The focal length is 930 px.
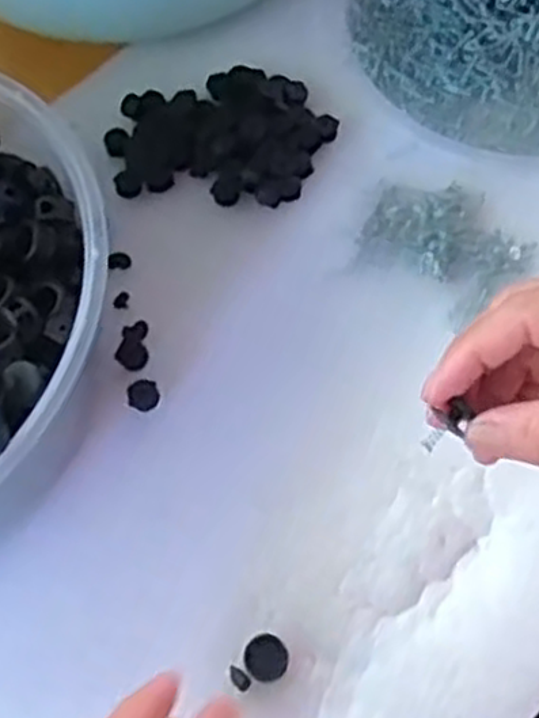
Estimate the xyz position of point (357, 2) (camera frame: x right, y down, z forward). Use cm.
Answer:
(5.2, -20.9, 52.5)

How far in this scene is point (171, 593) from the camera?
42.2 centimetres

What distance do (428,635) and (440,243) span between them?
0.18 meters

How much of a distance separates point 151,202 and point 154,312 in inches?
2.62

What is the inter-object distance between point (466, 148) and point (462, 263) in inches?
2.58

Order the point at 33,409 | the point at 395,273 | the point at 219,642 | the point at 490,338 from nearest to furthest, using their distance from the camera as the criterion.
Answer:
the point at 490,338, the point at 33,409, the point at 219,642, the point at 395,273

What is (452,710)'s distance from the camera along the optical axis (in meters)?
0.39

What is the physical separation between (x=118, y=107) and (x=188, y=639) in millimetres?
282

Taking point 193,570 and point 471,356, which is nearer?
point 471,356

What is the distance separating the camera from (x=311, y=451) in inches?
17.20

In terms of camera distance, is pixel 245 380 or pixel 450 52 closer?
pixel 245 380

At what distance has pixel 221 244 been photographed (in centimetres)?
48.4

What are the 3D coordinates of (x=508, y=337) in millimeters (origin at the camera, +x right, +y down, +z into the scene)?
(81, -8, 308)

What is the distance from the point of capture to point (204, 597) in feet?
1.38

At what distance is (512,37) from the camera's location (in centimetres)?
49.2

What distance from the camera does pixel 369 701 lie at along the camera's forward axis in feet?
1.29

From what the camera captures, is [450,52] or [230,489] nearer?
[230,489]

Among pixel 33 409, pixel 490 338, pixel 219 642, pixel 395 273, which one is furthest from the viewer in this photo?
pixel 395 273

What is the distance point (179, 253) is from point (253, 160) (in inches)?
2.41

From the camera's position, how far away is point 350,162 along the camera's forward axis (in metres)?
0.49

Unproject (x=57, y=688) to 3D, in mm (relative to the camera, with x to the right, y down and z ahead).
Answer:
(-86, 134, 406)

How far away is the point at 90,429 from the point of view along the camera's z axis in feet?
1.47

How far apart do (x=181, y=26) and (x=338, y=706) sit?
35.7cm
